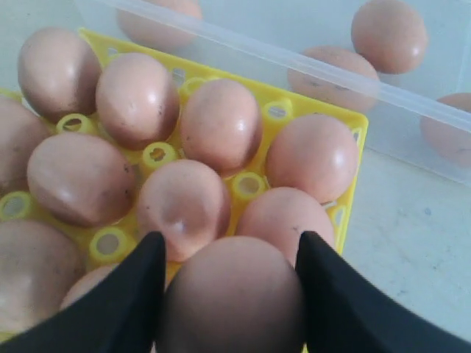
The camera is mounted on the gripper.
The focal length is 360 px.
Q: Fingertips to the brown egg at pixel x=232, y=294: how far?
A) 1.2 in
B) 0.7 in
A: A
